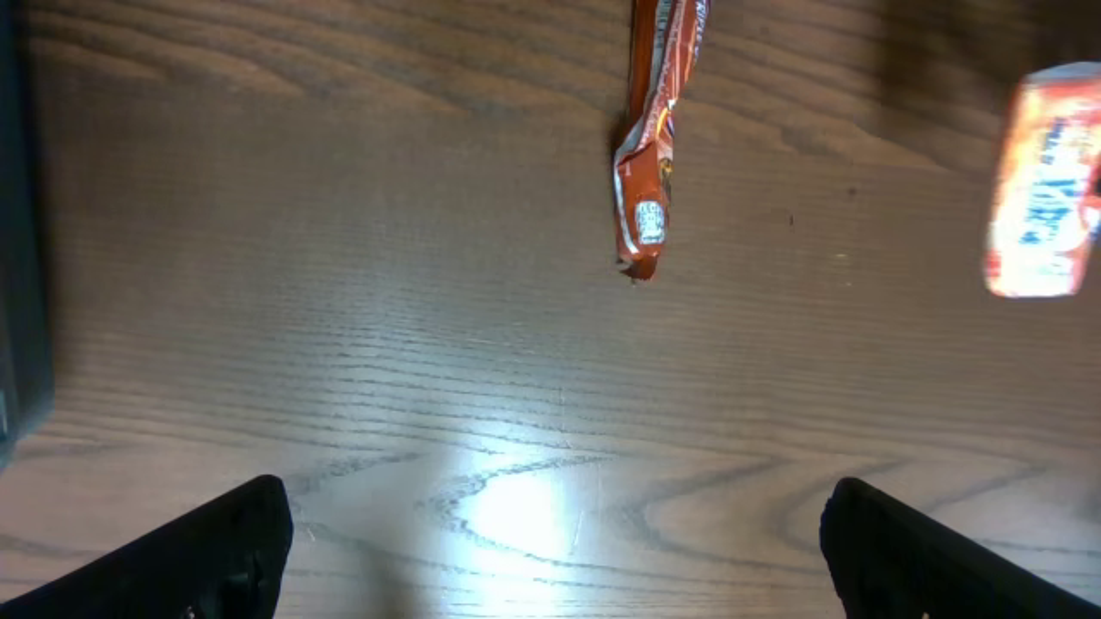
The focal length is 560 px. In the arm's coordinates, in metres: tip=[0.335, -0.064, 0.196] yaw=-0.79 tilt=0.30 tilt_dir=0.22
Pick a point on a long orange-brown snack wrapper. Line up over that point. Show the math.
Long orange-brown snack wrapper: at (651, 76)
Where the gripper would land: (490, 296)
Gap right in the image: about 0.072 m
Gap up in the image: about 0.107 m
Image right, in the arm's axes = (cos(yaw), sin(yaw)) = (cos(-0.79), sin(-0.79)) = (0.704, -0.710)
Image up, in the arm's axes = (-sin(yaw), cos(yaw)) = (0.710, 0.704)
Move = gap right * image right + gap up * image up = 0.072 * (0.704, -0.710) + 0.107 * (0.710, 0.704) = (0.127, 0.024) m
Target = tip + move = (0.335, -0.064) + (0.127, 0.024) = (0.462, -0.040) m
Length of the move = sqrt(0.127^2 + 0.024^2) = 0.129 m
Lined up before the move (within 0.02 m)? 0.129 >= 0.02, so no
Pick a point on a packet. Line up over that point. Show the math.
Packet: at (1045, 215)
Where the gripper would land: (490, 296)
Gap right in the image: about 0.184 m
Gap up in the image: about 0.048 m
Image right, in the arm's axes = (cos(yaw), sin(yaw)) = (cos(-0.79), sin(-0.79)) = (0.704, -0.710)
Image up, in the arm's axes = (-sin(yaw), cos(yaw)) = (0.710, 0.704)
Move = gap right * image right + gap up * image up = 0.184 * (0.704, -0.710) + 0.048 * (0.710, 0.704) = (0.164, -0.097) m
Target = tip + move = (0.335, -0.064) + (0.164, -0.097) = (0.499, -0.161) m
Length of the move = sqrt(0.164^2 + (-0.097)^2) = 0.191 m
Lined up before the move (within 0.02 m)? 0.191 >= 0.02, so no
